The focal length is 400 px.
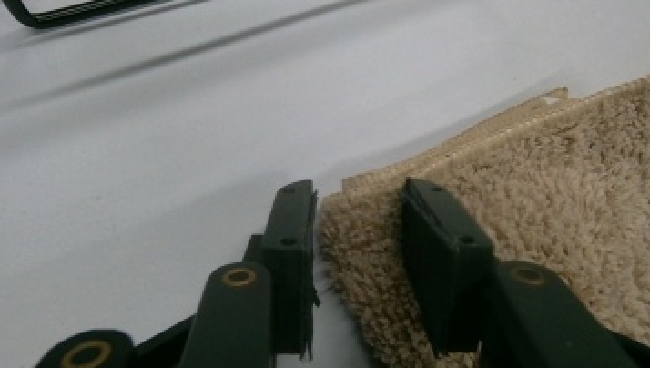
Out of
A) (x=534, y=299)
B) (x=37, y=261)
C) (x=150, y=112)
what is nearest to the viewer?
(x=534, y=299)

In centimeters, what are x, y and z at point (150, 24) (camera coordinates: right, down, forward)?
(-5.8, -5.3, 13.0)

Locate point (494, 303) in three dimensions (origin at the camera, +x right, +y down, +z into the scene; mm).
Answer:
(27, 19, 64)

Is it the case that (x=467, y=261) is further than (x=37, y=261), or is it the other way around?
(x=37, y=261)

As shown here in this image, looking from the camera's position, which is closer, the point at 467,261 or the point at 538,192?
the point at 467,261

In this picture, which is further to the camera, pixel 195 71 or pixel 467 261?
pixel 195 71

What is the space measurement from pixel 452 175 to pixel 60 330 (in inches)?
4.00

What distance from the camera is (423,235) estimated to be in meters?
0.080

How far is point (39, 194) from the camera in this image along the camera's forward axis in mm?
101

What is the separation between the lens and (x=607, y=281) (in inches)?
3.92

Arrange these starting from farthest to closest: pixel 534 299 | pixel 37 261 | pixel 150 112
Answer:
pixel 150 112
pixel 37 261
pixel 534 299

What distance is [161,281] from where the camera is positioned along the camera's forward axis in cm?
9.9

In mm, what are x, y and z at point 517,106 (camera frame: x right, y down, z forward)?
(74, -30, 152)

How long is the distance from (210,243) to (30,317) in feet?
0.144

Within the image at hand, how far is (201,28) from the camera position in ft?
0.441

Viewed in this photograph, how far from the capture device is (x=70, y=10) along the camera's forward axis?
0.122m

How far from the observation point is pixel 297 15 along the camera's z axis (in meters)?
0.147

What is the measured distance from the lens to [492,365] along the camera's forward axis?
2.46 inches

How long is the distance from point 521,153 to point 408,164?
0.030 metres

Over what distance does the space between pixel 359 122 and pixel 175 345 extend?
0.093m

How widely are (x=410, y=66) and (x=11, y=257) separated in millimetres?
137

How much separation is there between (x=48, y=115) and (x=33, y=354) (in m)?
0.064

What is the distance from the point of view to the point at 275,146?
0.403 ft
